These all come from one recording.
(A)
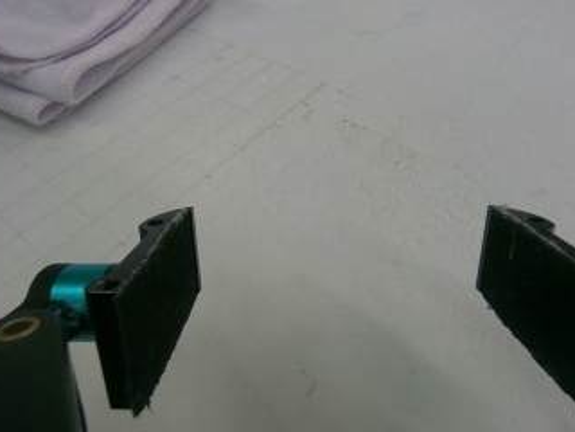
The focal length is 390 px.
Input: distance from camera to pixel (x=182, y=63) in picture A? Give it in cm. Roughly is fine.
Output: About 25 cm from the camera.
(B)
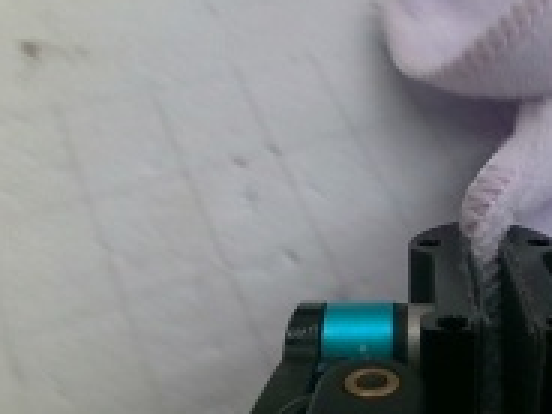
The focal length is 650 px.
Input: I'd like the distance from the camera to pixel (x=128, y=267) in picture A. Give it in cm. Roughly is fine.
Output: That's 7 cm.
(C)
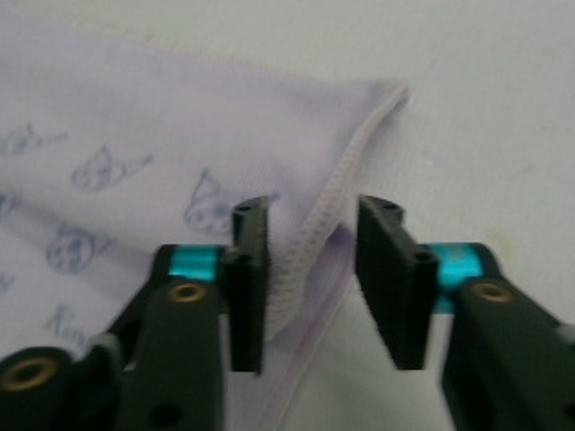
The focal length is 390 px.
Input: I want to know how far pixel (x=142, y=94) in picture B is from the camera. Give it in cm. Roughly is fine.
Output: It's 16 cm away.
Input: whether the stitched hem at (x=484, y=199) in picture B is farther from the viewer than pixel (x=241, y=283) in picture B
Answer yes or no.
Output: No.
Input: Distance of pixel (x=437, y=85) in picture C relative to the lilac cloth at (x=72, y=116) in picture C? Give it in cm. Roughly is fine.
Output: Somewhere around 17 cm.
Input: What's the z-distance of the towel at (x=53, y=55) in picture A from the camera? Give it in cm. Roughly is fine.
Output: 21 cm, roughly.
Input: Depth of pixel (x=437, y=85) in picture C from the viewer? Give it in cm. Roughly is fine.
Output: Approximately 17 cm.
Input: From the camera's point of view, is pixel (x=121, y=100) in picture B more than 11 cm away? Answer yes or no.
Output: Yes.
